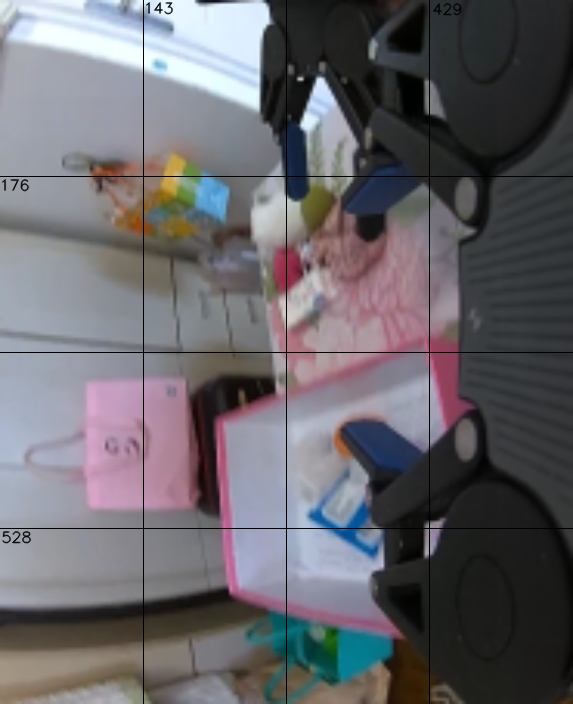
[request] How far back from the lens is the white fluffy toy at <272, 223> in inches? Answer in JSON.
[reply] {"result_in": 19.1}
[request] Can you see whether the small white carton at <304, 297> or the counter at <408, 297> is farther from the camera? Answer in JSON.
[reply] {"result": "small white carton"}
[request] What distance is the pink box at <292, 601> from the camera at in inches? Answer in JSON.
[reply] {"result_in": 13.7}
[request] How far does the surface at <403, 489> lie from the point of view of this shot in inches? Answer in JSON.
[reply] {"result_in": 3.3}
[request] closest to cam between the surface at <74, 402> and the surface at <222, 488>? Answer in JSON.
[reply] {"result": "surface at <222, 488>"}
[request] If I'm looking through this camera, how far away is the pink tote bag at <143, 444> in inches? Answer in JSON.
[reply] {"result_in": 35.8}
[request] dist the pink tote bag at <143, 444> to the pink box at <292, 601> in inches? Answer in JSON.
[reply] {"result_in": 25.8}
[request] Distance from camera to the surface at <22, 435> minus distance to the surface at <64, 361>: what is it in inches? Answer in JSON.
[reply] {"result_in": -5.5}
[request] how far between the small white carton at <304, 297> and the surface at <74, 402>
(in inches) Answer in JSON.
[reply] {"result_in": 29.7}
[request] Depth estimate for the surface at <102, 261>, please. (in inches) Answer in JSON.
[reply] {"result_in": 45.9}
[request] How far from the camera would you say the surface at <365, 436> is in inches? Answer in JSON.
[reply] {"result_in": 5.3}
